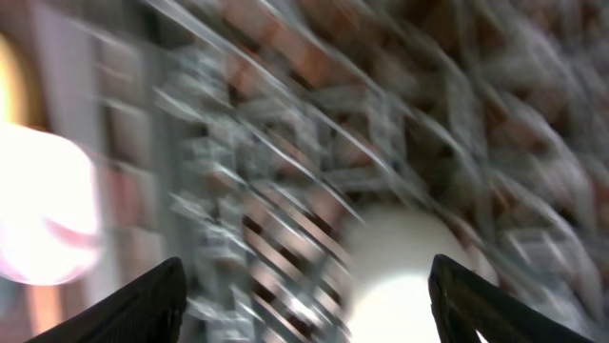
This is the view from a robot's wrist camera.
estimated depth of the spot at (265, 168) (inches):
9.5
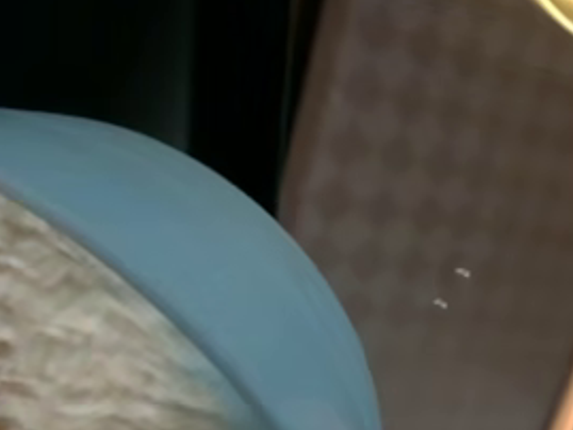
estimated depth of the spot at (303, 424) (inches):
2.8
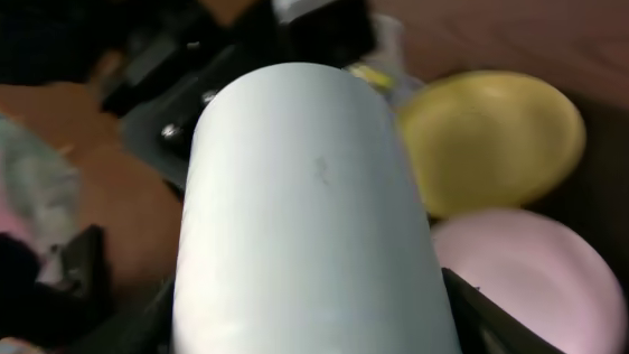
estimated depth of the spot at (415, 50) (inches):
21.2
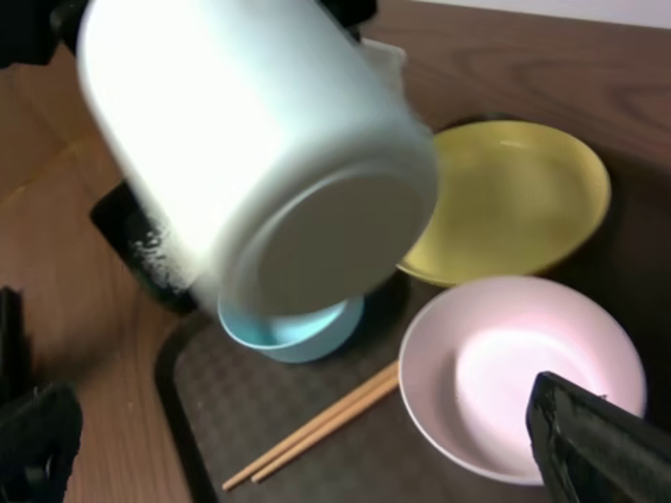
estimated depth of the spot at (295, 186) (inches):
3.4
